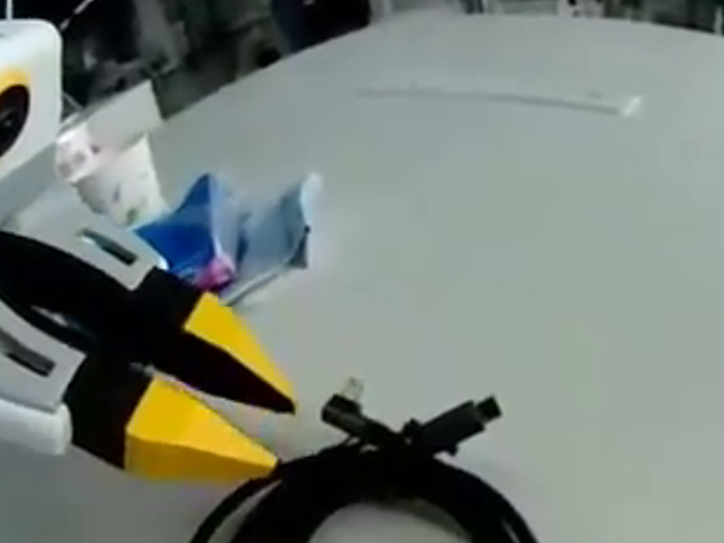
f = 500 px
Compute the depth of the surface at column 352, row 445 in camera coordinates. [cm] 15.1 cm
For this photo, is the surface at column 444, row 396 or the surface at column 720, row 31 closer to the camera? The surface at column 444, row 396
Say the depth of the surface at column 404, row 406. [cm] 17.6 cm
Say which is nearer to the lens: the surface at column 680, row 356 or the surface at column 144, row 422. The surface at column 144, row 422
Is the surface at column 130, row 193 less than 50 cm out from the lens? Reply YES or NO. YES
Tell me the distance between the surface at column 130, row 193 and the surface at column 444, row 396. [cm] 27.7 cm
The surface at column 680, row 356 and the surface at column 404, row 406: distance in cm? 10.7 cm
